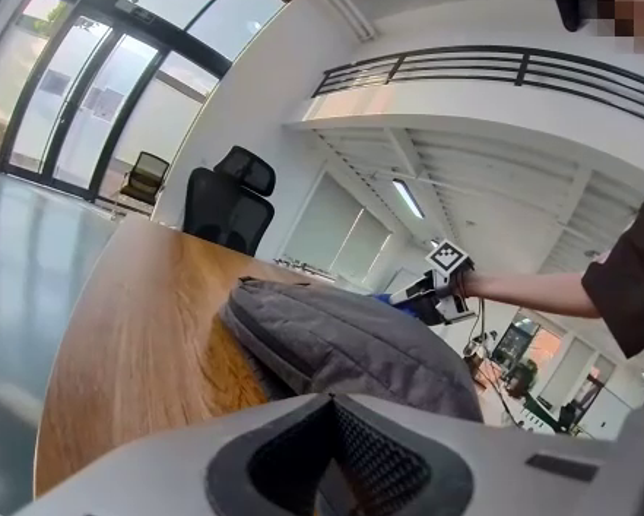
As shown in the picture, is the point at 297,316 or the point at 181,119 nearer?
the point at 297,316

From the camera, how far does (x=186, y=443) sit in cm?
5.2

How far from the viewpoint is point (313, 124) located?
3038mm

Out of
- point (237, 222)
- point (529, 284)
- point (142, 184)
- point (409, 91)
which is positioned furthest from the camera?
point (142, 184)

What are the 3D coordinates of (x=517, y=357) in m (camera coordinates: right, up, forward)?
(4.226, -2.037, 3.464)

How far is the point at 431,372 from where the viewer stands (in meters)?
0.188

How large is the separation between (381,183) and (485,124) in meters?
2.831

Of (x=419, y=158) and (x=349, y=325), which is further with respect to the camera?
(x=419, y=158)

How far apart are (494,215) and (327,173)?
3059 mm

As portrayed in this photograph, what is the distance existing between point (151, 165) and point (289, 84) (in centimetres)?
250.3

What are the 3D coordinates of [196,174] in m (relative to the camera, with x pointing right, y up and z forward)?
(-0.598, 0.408, 0.964)

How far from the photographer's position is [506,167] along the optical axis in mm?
1878

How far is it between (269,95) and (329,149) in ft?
4.813

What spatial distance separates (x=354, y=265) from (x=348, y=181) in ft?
6.089

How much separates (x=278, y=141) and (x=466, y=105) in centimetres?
288.9

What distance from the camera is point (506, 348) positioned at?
3.682 m

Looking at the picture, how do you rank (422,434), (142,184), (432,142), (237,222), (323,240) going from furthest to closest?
(323,240) → (142,184) → (432,142) → (237,222) → (422,434)

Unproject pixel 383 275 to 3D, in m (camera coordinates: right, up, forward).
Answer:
(1.398, -0.388, 4.893)

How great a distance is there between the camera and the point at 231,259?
707 mm

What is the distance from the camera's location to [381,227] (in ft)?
16.312

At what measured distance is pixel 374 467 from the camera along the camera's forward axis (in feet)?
0.200

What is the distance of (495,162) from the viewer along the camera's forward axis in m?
1.941

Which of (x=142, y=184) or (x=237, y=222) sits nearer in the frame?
(x=237, y=222)
